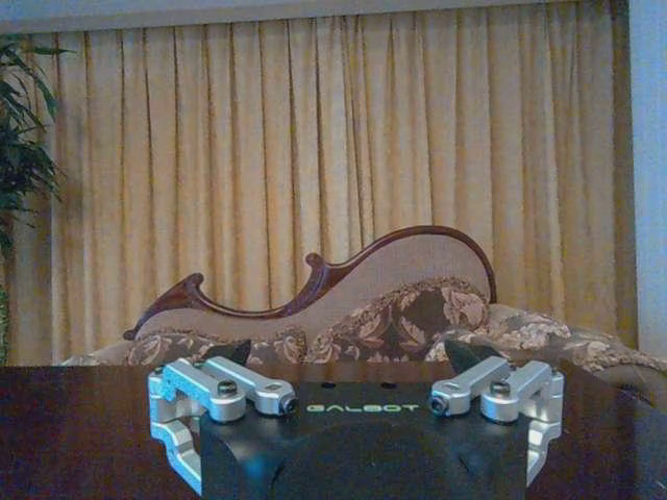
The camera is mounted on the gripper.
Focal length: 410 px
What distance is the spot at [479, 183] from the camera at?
2.35 m
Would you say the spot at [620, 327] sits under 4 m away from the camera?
Yes
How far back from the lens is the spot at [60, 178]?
2.45 m
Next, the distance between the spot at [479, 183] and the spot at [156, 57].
2.05 m
